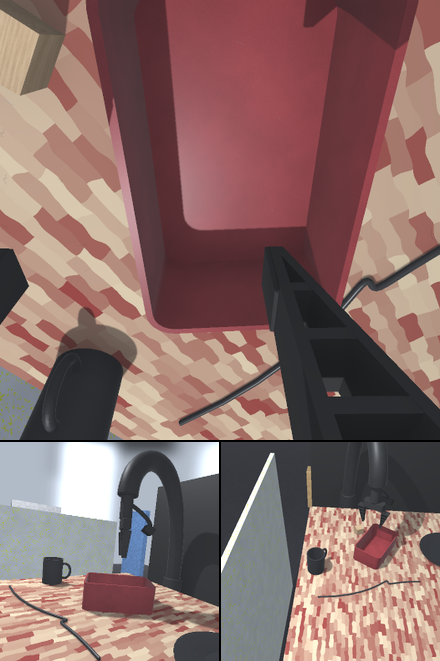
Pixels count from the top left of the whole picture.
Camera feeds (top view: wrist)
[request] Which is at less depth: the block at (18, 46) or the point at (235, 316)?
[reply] The block at (18, 46)
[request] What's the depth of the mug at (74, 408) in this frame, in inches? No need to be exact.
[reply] 11 inches
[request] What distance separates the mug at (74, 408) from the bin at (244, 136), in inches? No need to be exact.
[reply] 11 inches
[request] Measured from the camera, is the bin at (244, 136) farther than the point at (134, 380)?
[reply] No
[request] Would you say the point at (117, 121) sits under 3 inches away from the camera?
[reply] No
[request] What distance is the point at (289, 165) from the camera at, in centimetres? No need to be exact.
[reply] 23 centimetres
